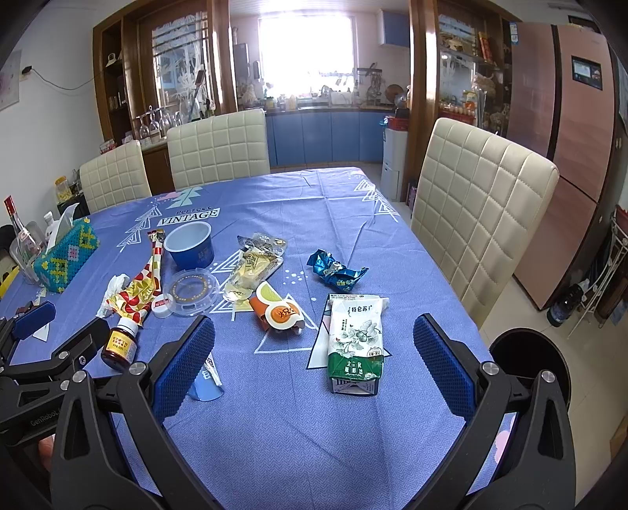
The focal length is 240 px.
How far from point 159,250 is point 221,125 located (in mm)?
596

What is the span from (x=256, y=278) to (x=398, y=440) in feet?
0.845

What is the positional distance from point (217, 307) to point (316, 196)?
0.343 metres

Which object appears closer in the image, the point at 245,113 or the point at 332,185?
the point at 332,185

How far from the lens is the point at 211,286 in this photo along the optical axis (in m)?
0.322

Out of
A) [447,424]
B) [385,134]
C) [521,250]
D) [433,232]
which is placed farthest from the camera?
[385,134]

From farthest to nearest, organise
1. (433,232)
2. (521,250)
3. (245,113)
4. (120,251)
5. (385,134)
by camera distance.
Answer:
(385,134), (245,113), (433,232), (120,251), (521,250)

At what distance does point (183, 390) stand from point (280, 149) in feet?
10.539

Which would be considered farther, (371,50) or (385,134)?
(371,50)

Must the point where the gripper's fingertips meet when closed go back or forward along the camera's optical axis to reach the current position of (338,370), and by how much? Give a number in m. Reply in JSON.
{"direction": "forward", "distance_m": 0.063}

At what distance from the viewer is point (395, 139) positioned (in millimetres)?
1859

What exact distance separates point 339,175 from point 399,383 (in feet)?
1.832

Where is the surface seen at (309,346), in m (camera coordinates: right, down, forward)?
(-0.004, 0.104, 0.253)

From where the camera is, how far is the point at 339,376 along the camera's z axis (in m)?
0.187

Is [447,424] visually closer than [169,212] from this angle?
Yes

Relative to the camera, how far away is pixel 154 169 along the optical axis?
1368 mm

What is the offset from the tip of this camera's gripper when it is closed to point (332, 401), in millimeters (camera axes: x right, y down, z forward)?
(17, 107, 73)

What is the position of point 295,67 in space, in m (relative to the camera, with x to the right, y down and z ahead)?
(-0.240, -2.556, 2.629)

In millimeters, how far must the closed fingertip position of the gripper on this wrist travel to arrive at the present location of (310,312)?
169

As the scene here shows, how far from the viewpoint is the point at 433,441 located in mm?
152

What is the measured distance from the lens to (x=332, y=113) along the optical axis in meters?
2.723

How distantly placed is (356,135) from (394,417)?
324.3 centimetres

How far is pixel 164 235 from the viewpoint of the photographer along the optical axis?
38.2 cm

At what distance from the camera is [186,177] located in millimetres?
803

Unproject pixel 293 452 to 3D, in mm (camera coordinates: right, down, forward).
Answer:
(-18, 178, 160)

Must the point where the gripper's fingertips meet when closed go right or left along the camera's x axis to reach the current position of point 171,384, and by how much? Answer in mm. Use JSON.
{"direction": "left", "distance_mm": 51}

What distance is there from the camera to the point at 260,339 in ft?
0.869
